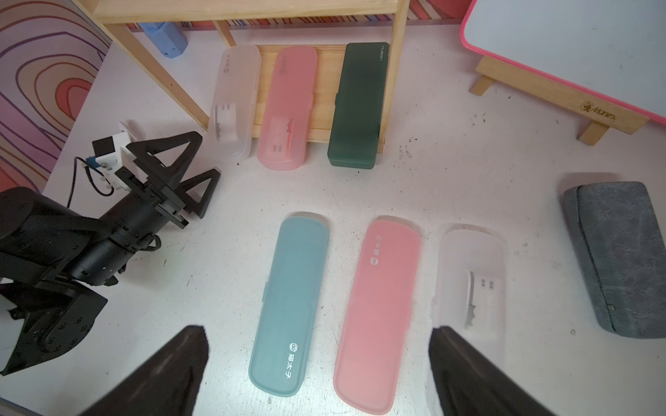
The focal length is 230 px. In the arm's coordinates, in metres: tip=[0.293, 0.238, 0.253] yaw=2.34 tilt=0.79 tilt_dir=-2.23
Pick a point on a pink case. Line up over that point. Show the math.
Pink case: pixel (378, 318)
Spot straight below the gripper: (348, 306)
Error right in the image ≈ 0.038 m
Error up in the image ≈ -0.012 m
Image right, in the arm's axes = (cos(yaw), sin(yaw)) = (cos(2.34), sin(2.34)) = (-0.696, 0.718)
Image up, in the arm's axes = (-sin(yaw), cos(yaw)) = (-0.718, -0.696)
Move = error right × image right + error up × image up = 0.038 × (-0.696, 0.718) + (-0.012) × (-0.718, -0.696) = (-0.018, 0.036) m
Goal = tip + move = (0.293, 0.238) + (-0.018, 0.036) = (0.275, 0.274) m
Distance to move = √((-0.018)² + 0.036²) = 0.040 m
Lined up already (within 0.02 m)? 0.040 ≥ 0.02, so no
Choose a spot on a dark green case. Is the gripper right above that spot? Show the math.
Dark green case: pixel (359, 98)
Spot straight below the gripper: (348, 306)
Error right in the image ≈ 0.027 m
Error up in the image ≈ 0.276 m
Image right, in the arm's axes = (cos(yaw), sin(yaw)) = (cos(2.34), sin(2.34)) = (-0.696, 0.718)
Image up, in the arm's axes = (-sin(yaw), cos(yaw)) = (-0.718, -0.696)
Move = error right × image right + error up × image up = 0.027 × (-0.696, 0.718) + 0.276 × (-0.718, -0.696) = (-0.217, -0.173) m
Goal = tip + move = (0.293, 0.238) + (-0.217, -0.173) = (0.076, 0.065) m
Distance to move = √((-0.217)² + (-0.173)²) = 0.278 m
Lined up (within 0.02 m)? 0.278 ≥ 0.02, so no
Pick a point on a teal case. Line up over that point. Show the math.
Teal case: pixel (278, 361)
Spot straight below the gripper: (348, 306)
Error right in the image ≈ -0.092 m
Error up in the image ≈ -0.063 m
Image right, in the arm's axes = (cos(yaw), sin(yaw)) = (cos(2.34), sin(2.34)) = (-0.696, 0.718)
Image up, in the arm's axes = (-sin(yaw), cos(yaw)) = (-0.718, -0.696)
Move = error right × image right + error up × image up = -0.092 × (-0.696, 0.718) + (-0.063) × (-0.718, -0.696) = (0.109, -0.022) m
Goal = tip + move = (0.293, 0.238) + (0.109, -0.022) = (0.402, 0.216) m
Distance to move = √(0.109² + (-0.022)²) = 0.111 m
Lined up already (within 0.02 m)? 0.111 ≥ 0.02, so no
